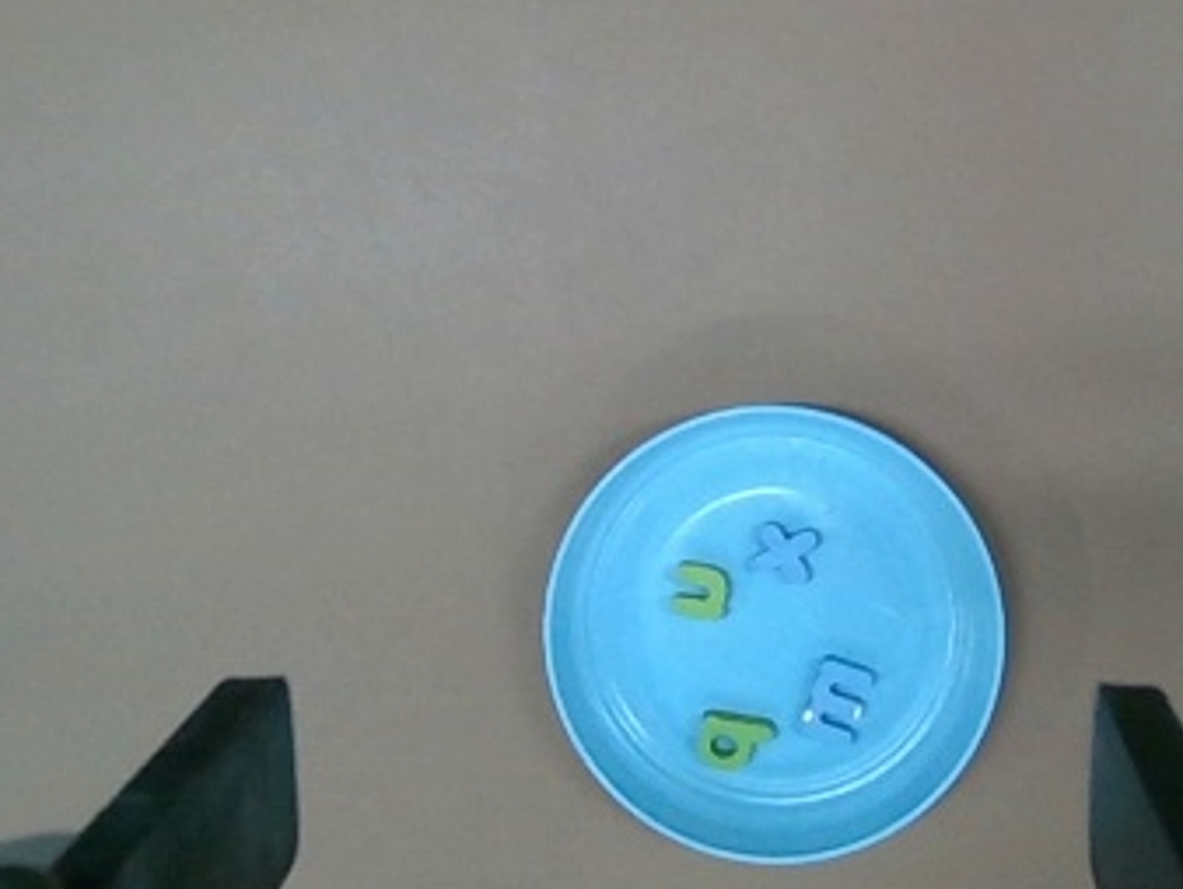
From this vantage point, how far off is the blue plate at column 610, row 673?
[A] 129 cm
[B] 28 cm
[C] 61 cm
[C] 61 cm
Width across the blue plate at column 610, row 673, please.
[A] 11 cm
[B] 37 cm
[C] 20 cm
[D] 70 cm
[C] 20 cm
